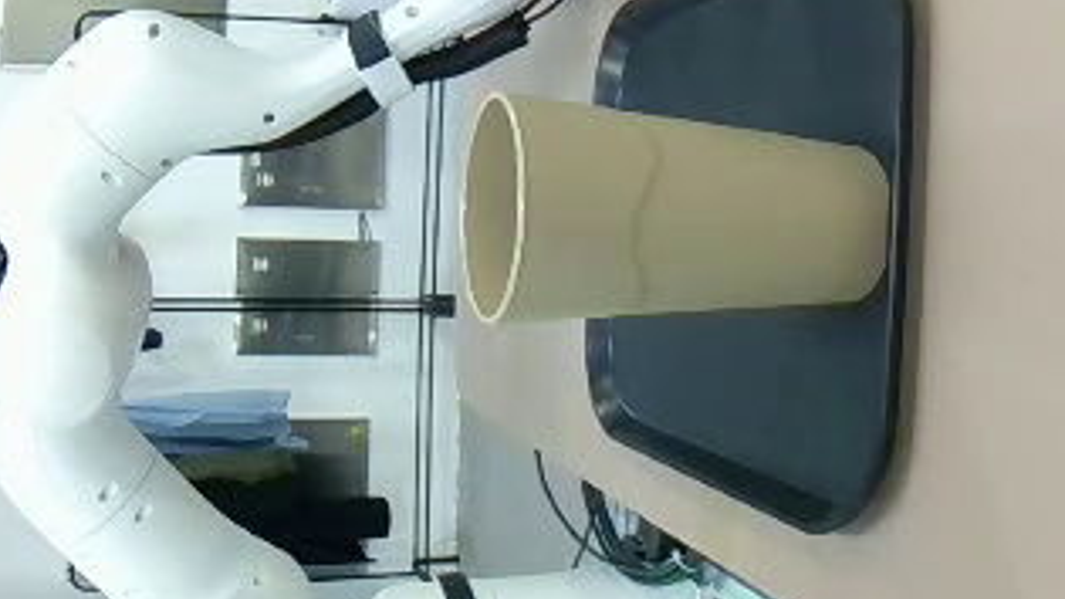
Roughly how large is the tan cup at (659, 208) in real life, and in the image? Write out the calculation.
Physical span ≈ 16.9 cm
Edge pixels: (464, 208), (887, 208)
Apparent span = 887 - 464 = 423 px
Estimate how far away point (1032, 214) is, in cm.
39.9
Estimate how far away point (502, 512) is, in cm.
401.7
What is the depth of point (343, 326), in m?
4.365
